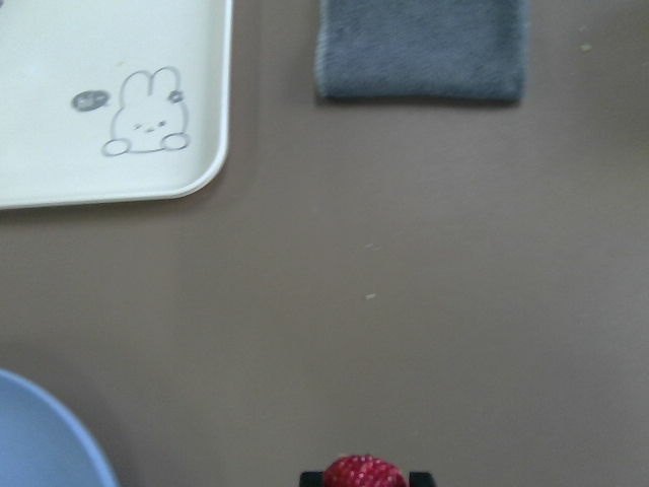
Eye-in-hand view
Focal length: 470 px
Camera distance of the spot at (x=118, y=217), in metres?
0.299 m
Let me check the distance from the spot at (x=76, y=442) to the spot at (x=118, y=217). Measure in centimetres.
13.3 cm
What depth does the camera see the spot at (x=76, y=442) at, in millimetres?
237 mm
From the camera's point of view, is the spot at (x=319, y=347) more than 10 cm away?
yes
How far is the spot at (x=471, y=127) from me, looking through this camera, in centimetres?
27.4 cm
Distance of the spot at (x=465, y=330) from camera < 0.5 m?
yes
